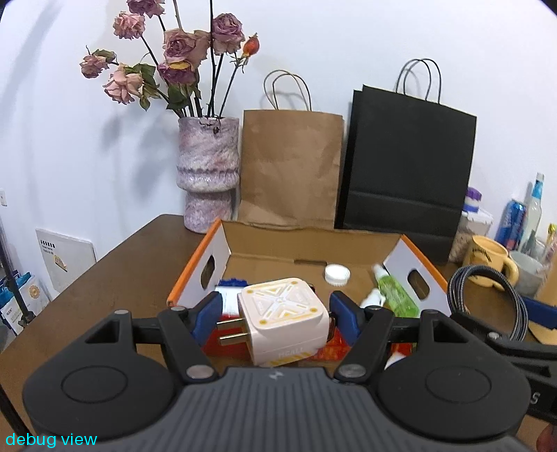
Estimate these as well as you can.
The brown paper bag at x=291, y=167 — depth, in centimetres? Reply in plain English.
It's 49.5 centimetres away.

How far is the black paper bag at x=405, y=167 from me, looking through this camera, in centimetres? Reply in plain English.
Close to 42.3 centimetres.

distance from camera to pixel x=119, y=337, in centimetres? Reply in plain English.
Looks like 6.9 centimetres.

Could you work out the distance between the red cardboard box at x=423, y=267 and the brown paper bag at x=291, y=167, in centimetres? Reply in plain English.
It comes to 30.3 centimetres.

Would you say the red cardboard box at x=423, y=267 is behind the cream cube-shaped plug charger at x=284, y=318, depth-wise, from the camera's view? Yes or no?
Yes.

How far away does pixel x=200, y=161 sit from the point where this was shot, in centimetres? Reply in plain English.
About 45.1 centimetres from the camera.

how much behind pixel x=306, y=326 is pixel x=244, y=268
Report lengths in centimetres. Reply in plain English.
30.0 centimetres, approximately.

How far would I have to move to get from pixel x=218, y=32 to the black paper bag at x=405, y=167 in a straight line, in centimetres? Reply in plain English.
Best guess: 39.0 centimetres.

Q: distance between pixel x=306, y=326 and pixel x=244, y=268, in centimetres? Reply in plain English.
Straight line: 30.7 centimetres.

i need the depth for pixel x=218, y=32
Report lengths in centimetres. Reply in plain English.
That's 29.8 centimetres.

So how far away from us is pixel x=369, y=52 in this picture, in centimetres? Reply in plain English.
Approximately 43.6 centimetres.

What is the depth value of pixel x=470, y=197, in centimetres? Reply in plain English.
It's roughly 42.9 centimetres from the lens.

